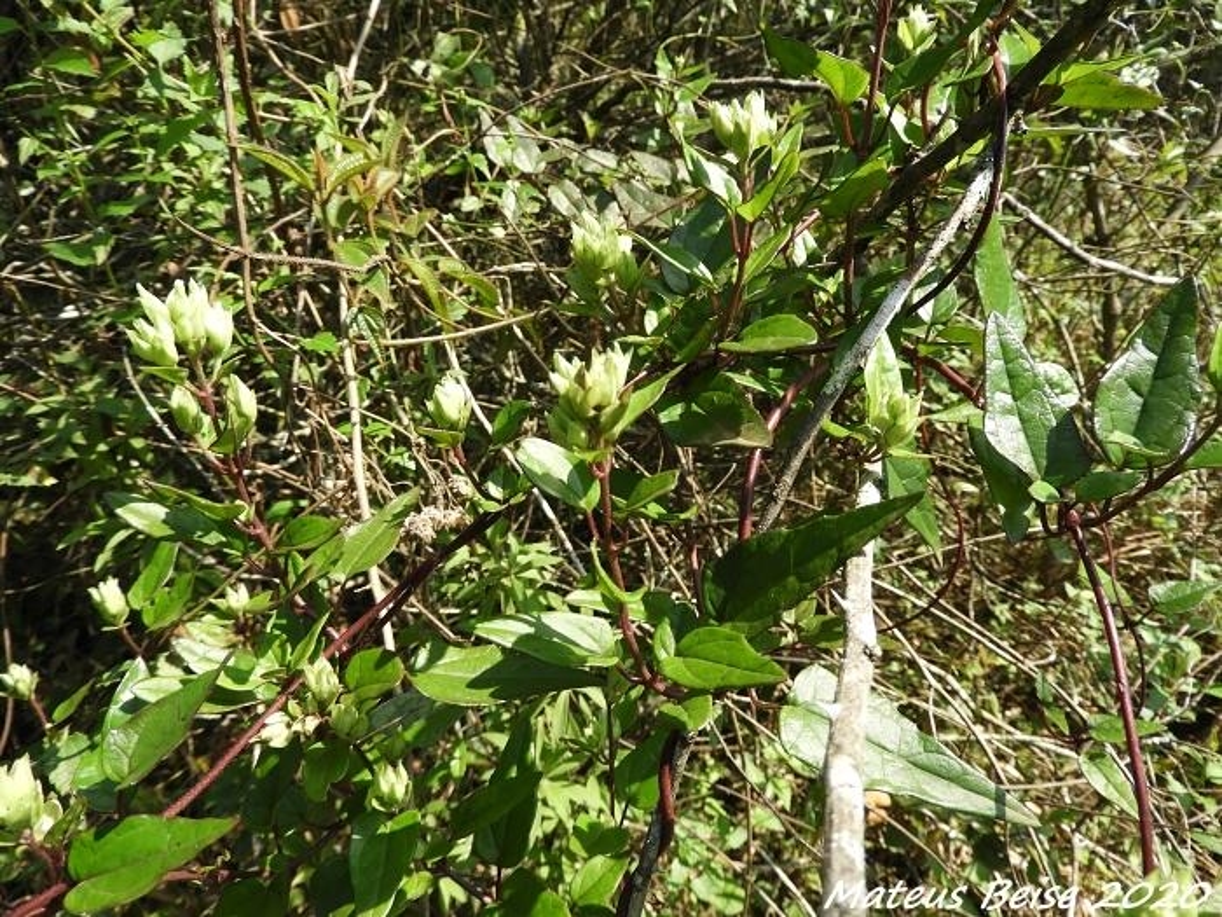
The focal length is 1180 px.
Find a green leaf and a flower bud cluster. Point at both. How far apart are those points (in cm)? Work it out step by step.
Green leaf: pixel (891, 753), depth ≈ 46.8 cm
Flower bud cluster: pixel (889, 399), depth ≈ 49.4 cm
Gap across the image ≈ 14.2 cm
Depth gap = 49.4 − 46.8 = 2.6 cm
Distance = √(gap across the image² + depth gap²) = √(14.2² + 2.6²) = 14.4 cm
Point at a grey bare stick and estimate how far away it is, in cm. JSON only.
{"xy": [868, 341], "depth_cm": 48.4}
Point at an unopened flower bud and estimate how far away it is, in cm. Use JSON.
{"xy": [154, 332], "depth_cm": 52.7}
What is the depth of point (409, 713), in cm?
54.4
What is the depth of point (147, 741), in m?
0.472
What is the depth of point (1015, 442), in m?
0.480
